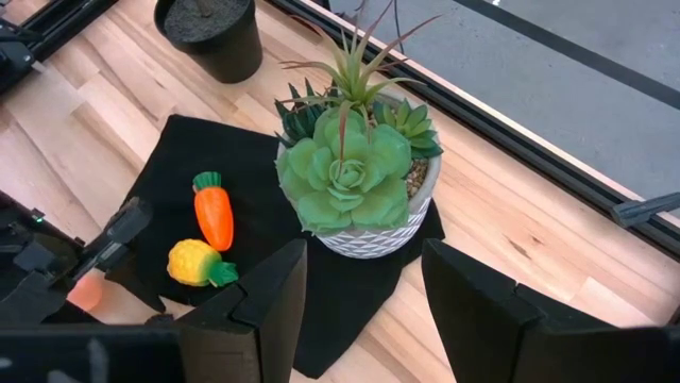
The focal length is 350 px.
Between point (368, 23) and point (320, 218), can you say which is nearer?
point (320, 218)

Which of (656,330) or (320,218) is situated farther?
(320,218)

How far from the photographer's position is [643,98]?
1316 mm

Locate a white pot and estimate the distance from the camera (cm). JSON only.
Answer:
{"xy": [368, 244], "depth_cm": 30.3}

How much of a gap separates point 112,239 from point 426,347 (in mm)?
309

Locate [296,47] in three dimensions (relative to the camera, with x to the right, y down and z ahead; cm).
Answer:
(-5.9, -21.6, 50.4)

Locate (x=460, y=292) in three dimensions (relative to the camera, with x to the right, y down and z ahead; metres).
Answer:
(0.029, 0.023, 0.082)

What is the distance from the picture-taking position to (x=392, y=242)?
0.316 metres

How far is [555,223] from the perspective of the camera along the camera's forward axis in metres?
0.372

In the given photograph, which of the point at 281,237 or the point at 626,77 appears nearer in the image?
the point at 281,237

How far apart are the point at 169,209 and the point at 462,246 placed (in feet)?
1.138

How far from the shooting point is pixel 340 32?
0.488m

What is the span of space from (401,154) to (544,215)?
232mm

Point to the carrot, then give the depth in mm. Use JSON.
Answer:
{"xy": [214, 213], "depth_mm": 383}

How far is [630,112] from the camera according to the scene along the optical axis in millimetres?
1304

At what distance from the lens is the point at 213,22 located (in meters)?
0.419

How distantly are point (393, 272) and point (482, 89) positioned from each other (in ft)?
4.291

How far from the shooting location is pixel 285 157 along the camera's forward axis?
25.8 centimetres

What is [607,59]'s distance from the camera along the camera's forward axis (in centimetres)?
139.8
